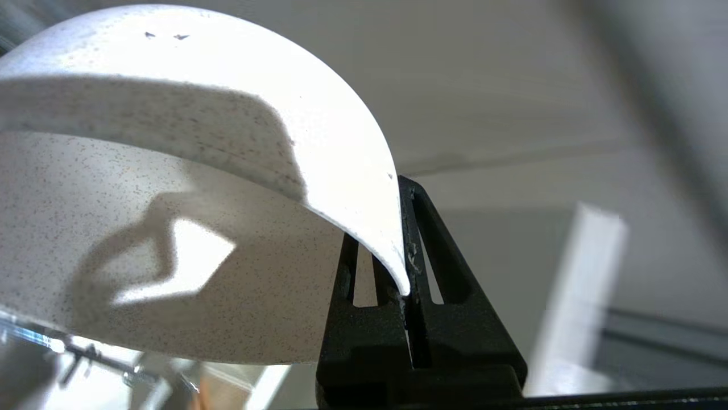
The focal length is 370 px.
The direct distance between the bowl at [170, 238] and the point at [106, 217] works out to 2.4 centimetres.
The depth at the bowl at [170, 238] is 15.7 centimetres.
The point at [279, 323] has a depth from the camera of 16.1 centimetres.
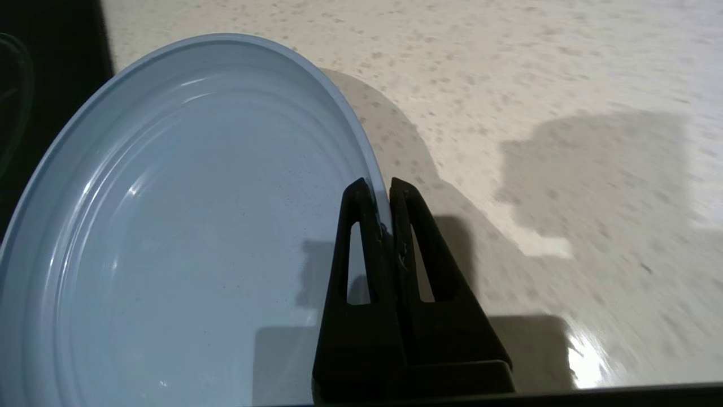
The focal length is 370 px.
The direct distance between the point at [143, 144] and the point at [99, 191] works out to 3.5 centimetres.
The depth at the point at [68, 307] is 18.1 centimetres.
The point at [143, 144] has a depth from the camera of 18.8 centimetres.
